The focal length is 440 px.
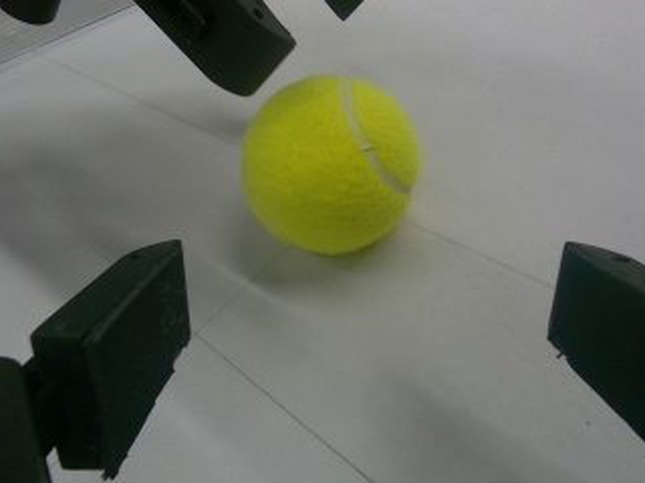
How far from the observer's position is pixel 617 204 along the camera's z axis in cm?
18.3

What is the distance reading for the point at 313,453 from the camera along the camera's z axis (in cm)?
13.1

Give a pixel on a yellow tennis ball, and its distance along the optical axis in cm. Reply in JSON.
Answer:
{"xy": [333, 164], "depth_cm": 13.8}

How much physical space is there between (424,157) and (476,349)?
0.105 meters

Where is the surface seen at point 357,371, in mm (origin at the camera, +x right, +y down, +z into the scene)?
(12, 44, 147)

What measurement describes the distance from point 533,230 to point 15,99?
1.136 ft

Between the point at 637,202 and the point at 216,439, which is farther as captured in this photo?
the point at 637,202

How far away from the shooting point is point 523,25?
30.3 centimetres

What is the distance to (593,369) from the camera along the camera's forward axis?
0.074 meters

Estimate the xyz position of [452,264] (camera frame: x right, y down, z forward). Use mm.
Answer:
(51, 9, 172)

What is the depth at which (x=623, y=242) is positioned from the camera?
0.170m

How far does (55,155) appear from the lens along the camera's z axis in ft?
0.844

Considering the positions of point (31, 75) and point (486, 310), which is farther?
point (31, 75)

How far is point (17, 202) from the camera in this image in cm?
23.2

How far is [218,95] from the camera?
0.284 m

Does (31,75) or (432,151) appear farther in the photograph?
(31,75)

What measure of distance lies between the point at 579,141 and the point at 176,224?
0.654 feet

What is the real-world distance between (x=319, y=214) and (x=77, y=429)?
0.093 m
